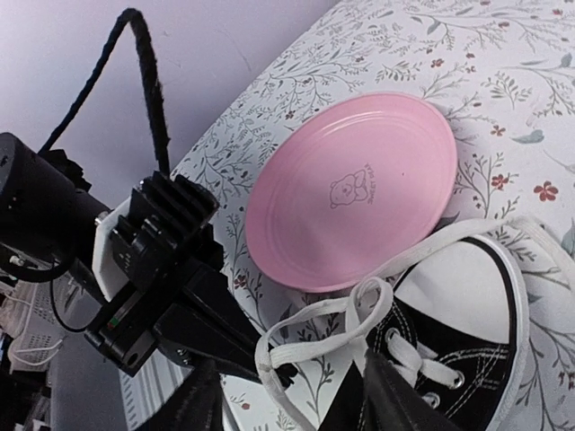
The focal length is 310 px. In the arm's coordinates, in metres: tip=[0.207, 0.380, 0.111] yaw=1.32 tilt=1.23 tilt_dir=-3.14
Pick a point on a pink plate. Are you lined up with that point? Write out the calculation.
Pink plate: pixel (359, 180)
Spot straight below the gripper: (393, 389)
Error right in the picture ≈ 0.007 m (measured parallel to the ground, though from here the point appears left of the landing spot)
Error up in the picture ≈ 0.169 m
Picture right, in the arm's axes = (cos(yaw), sin(yaw)) = (cos(1.32), sin(1.32)) = (0.248, 0.969)
Picture up, in the arm's axes = (-sin(yaw), cos(yaw)) = (-0.969, 0.248)
Move = error right × picture right + error up × picture up = 0.007 × (0.248, 0.969) + 0.169 × (-0.969, 0.248) = (-0.162, 0.049) m
Goal = tip + move = (0.207, 0.380) + (-0.162, 0.049) = (0.045, 0.429) m
Distance to move = √((-0.162)² + 0.049²) = 0.169 m
Lined up (within 0.02 m)? 0.169 ≥ 0.02, so no
